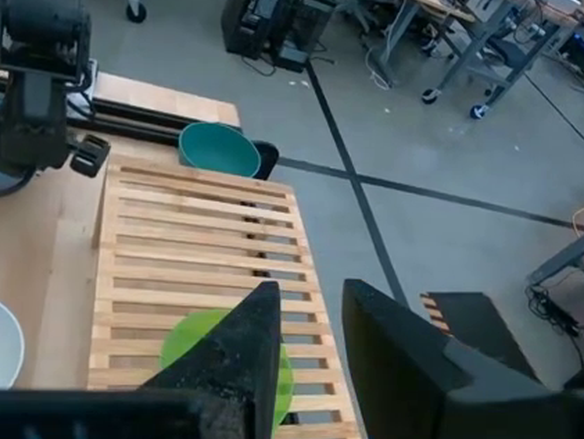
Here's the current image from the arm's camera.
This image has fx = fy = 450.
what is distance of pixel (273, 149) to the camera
Approximately 90.3 centimetres.

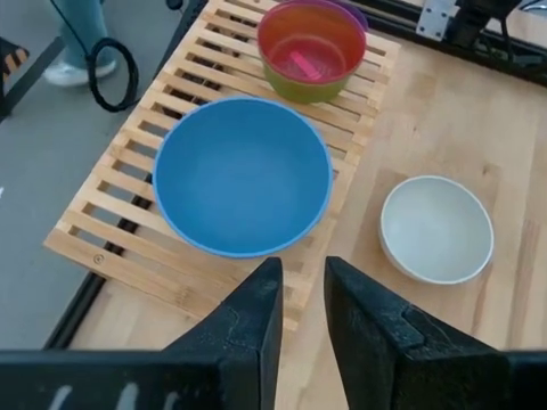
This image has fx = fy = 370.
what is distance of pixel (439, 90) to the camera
Approximately 65.9 centimetres.

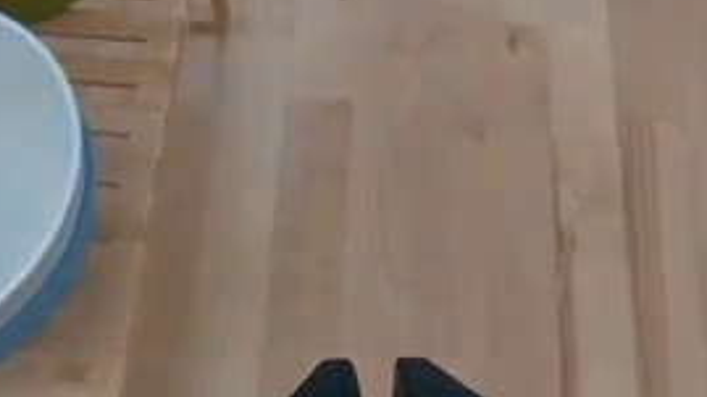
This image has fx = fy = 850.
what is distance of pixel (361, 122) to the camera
Approximately 60.6 centimetres.

